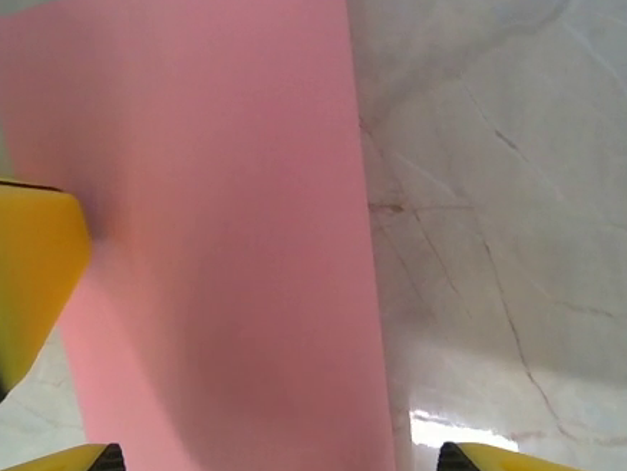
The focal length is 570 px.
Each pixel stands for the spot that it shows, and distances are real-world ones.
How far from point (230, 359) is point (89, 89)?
0.068 m

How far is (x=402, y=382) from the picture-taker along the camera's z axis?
0.399 feet

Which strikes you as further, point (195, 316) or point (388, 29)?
point (195, 316)

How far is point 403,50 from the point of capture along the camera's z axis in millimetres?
108

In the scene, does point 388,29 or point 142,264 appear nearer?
point 388,29

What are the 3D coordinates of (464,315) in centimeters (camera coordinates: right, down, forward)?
(3.0, 1.6, 11.6)

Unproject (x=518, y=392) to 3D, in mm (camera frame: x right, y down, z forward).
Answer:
(42, 32, 117)

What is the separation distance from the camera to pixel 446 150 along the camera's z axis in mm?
110

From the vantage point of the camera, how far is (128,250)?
0.128m

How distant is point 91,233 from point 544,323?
100 mm

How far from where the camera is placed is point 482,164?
0.110m

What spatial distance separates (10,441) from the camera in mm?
147

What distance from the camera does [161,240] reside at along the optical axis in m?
0.126

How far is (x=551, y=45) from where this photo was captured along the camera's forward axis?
0.103 meters

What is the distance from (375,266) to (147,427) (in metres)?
0.071

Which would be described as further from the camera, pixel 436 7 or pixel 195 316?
pixel 195 316

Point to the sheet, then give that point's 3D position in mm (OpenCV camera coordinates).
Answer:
(236, 198), at (-17, -8, 121)

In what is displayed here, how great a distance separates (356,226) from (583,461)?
0.067 metres
